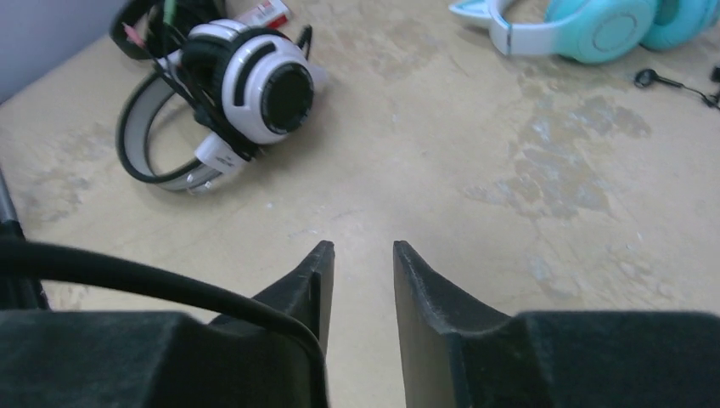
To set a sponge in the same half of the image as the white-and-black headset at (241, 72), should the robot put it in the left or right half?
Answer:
left
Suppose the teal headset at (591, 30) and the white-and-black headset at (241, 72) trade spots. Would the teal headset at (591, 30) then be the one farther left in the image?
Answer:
yes
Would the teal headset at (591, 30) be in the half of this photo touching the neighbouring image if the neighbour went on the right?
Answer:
yes
